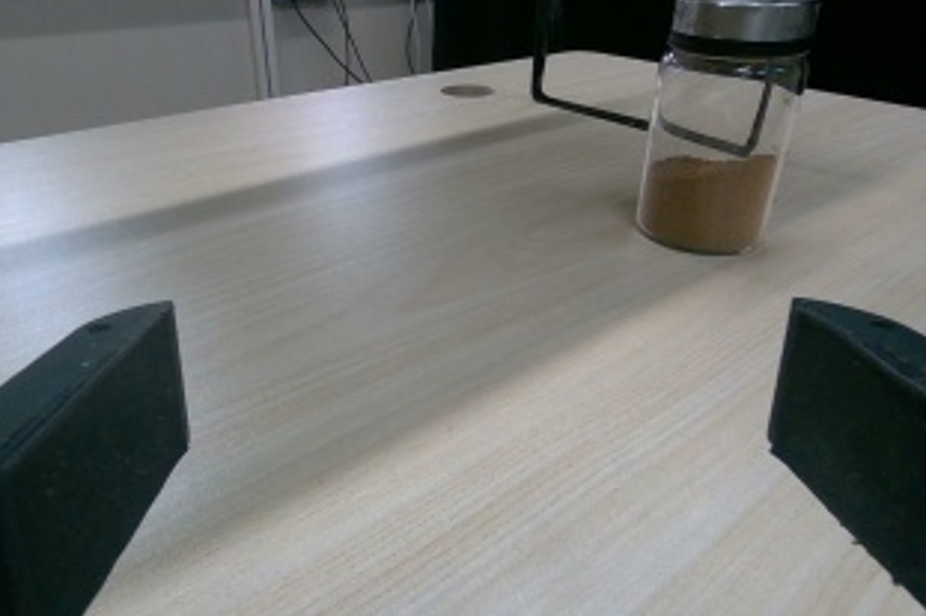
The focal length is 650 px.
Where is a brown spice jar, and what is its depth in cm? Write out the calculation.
Position in the image: (704, 194)
Edge pixels: (707, 162), (707, 251)
Apparent size = 251 − 162 = 89 px
Physical size ≈ 4.1 cm
Distance from the camera = focal length × physical size ÷ apparent size = 650 × 4.1 ÷ 89 = 29.9 cm
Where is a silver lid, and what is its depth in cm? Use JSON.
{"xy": [766, 16], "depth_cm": 24.3}
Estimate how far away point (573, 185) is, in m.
0.374
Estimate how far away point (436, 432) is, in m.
0.192
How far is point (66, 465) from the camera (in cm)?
6.0
